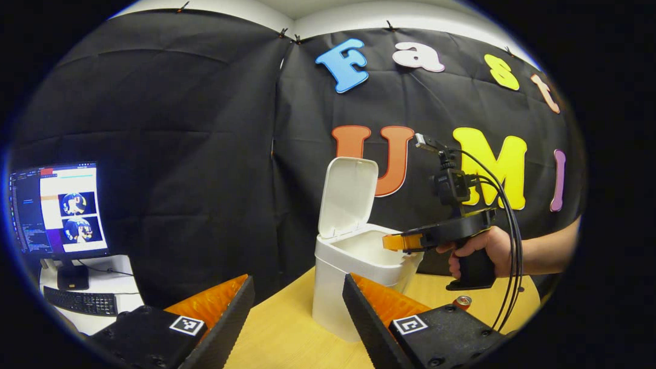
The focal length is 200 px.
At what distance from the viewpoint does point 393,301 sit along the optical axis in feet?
0.313

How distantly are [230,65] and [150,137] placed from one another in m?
0.460

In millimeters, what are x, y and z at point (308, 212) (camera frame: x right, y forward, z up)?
(-82, 792, -134)

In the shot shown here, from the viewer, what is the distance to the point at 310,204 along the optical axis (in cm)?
77.3

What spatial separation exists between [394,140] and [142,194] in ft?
3.005

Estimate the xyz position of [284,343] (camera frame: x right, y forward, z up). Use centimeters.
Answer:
(-8.8, 30.5, -43.4)

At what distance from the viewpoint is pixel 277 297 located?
1.596 ft

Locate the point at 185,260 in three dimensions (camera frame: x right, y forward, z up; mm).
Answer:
(-535, 534, -325)

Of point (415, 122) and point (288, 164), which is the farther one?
point (288, 164)

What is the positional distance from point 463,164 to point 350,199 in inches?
17.70

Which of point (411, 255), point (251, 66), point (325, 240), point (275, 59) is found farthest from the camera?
point (275, 59)

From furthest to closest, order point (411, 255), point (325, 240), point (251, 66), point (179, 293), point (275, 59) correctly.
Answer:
point (275, 59)
point (251, 66)
point (179, 293)
point (325, 240)
point (411, 255)

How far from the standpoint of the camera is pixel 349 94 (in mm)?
733

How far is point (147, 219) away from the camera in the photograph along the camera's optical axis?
0.441 m

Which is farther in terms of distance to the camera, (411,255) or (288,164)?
(288,164)

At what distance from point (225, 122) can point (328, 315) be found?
0.789 m

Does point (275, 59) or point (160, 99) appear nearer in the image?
point (160, 99)

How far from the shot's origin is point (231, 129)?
0.649 m

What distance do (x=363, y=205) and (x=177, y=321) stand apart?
0.463 metres

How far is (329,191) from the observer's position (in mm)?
369

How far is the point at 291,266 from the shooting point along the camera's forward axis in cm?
84.1

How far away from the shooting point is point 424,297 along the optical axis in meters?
0.487

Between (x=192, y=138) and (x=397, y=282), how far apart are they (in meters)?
0.752
